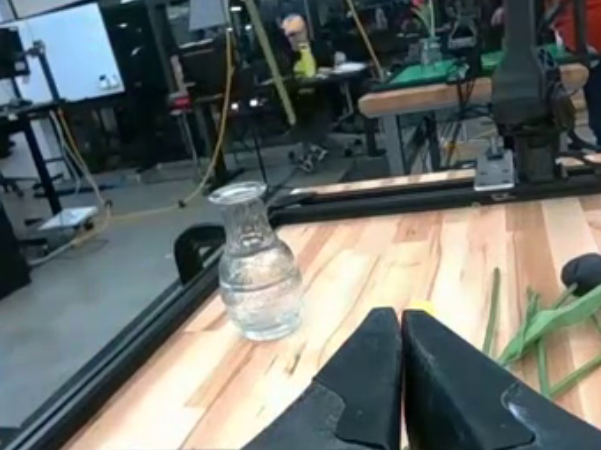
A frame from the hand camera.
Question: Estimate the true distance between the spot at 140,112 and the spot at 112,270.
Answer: Roughly 2.37 meters

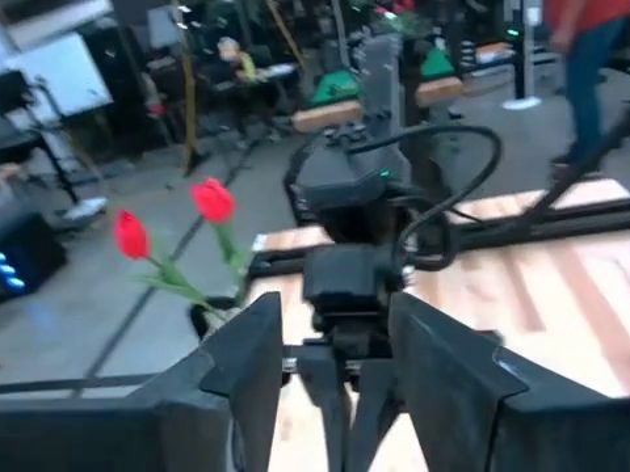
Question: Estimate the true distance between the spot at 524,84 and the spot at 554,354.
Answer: Roughly 4.09 meters

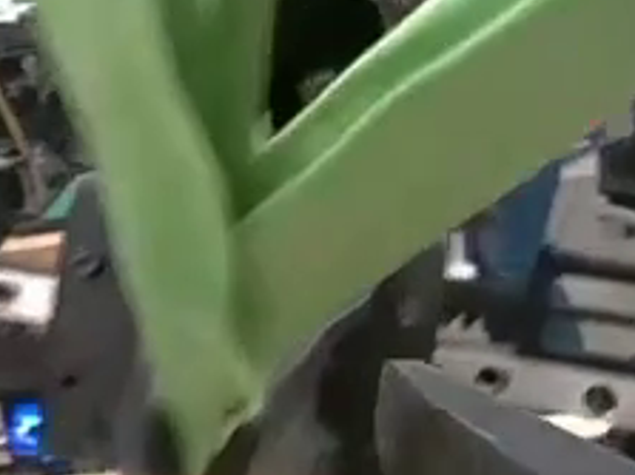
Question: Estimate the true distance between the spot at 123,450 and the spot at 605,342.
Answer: Roughly 0.10 meters

